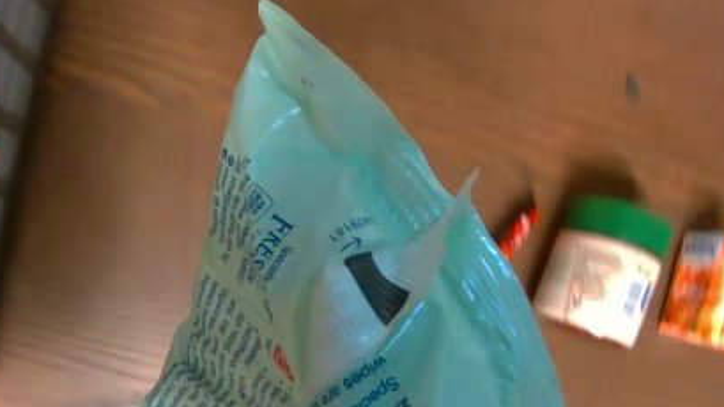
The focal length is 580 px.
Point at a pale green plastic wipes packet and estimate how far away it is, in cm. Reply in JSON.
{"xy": [356, 335], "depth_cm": 7.2}
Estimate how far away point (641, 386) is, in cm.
42.0
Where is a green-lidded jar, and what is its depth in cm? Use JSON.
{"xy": [613, 243], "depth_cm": 34.8}
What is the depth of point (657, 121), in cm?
41.7
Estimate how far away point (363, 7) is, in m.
0.39
